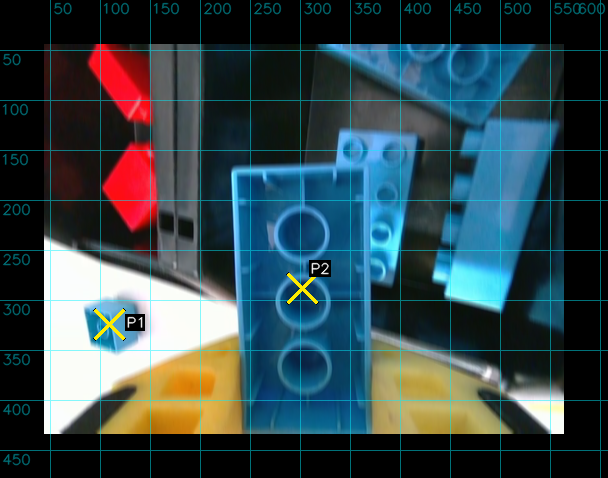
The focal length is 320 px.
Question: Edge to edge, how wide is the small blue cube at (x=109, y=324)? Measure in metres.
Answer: 0.04

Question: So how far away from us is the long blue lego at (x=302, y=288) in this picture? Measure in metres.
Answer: 0.08

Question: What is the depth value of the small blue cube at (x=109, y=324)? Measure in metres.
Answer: 0.24

